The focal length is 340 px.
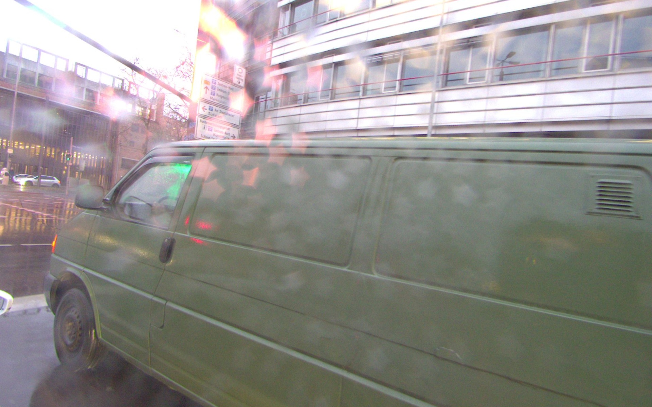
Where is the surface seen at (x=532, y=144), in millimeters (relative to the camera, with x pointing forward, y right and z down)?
(1277, 783, -248)

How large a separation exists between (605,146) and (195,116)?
1583 centimetres

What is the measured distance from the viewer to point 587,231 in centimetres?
118

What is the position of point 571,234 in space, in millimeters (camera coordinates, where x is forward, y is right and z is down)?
(1191, 866, 75)

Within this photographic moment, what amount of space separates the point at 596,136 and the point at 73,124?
68.1 meters

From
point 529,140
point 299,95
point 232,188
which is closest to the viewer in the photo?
point 529,140

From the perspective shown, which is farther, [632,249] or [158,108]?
[158,108]

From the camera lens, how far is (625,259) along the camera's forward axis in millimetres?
1011

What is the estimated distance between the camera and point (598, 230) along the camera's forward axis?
1043mm

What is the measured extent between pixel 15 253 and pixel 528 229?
44132mm

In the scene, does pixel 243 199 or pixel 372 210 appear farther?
pixel 243 199

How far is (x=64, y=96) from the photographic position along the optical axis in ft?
182

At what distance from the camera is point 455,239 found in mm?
1312

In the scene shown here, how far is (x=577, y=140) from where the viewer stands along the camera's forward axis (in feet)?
4.18

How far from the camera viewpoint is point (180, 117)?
1488 cm

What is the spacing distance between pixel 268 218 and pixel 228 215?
42cm

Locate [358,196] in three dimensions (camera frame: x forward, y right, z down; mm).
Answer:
(1434, 133, -68)

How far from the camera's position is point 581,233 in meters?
1.06

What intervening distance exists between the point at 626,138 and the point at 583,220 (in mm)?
376

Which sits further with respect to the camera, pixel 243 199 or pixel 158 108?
pixel 158 108

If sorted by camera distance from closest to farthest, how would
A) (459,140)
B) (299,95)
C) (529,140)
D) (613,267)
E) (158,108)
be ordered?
(613,267), (529,140), (459,140), (299,95), (158,108)

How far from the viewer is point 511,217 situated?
45.7 inches

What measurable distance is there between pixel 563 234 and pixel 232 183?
1.64m
